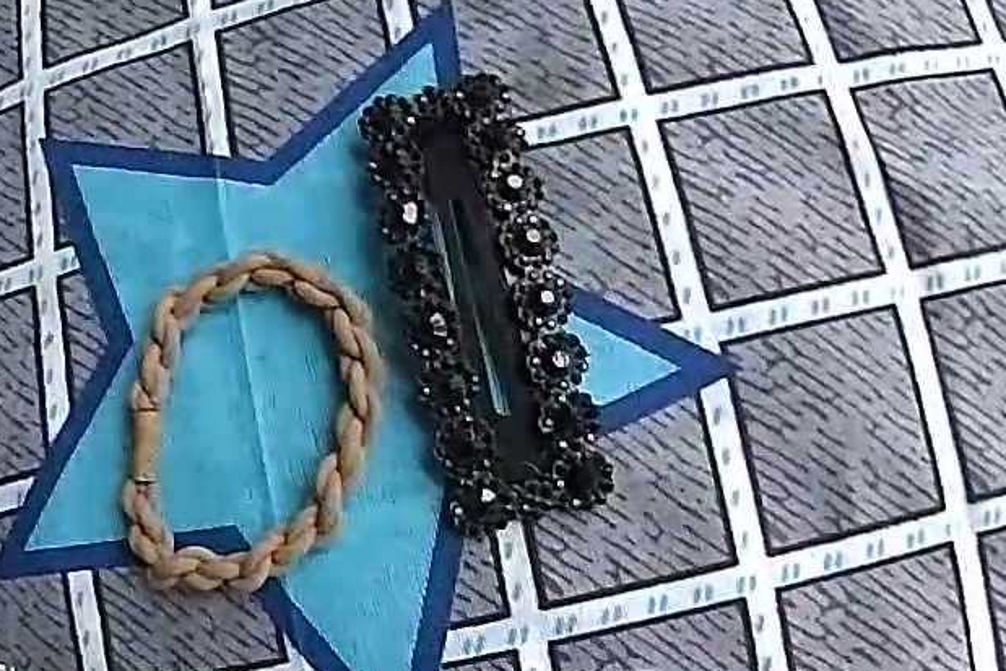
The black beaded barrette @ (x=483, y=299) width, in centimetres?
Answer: 2.8cm
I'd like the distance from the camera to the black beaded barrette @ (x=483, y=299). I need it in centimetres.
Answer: 17.1cm
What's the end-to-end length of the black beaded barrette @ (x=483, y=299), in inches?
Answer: 3.1in
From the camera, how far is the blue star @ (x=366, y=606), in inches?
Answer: 6.8in
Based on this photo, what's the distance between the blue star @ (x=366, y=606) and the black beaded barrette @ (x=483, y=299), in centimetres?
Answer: 5.7cm
